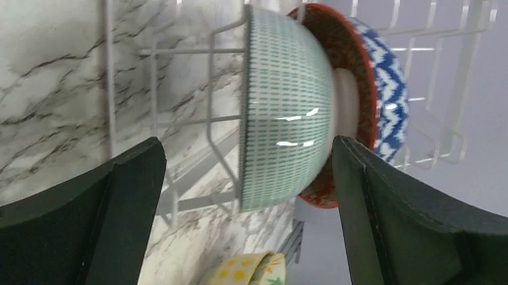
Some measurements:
[INFO] sideways move to the patterned bowl @ (353, 46): right 4.9 cm
[INFO] remaining fingertip advance to the pale teal bowl @ (287, 125): 1.5 cm
[INFO] approach-axis distance from the jaw tips to the patterned bowl @ (353, 46): 5.5 cm
[INFO] the pale teal bowl @ (287, 125) side-to-side offset from the jaws: right 1.6 cm
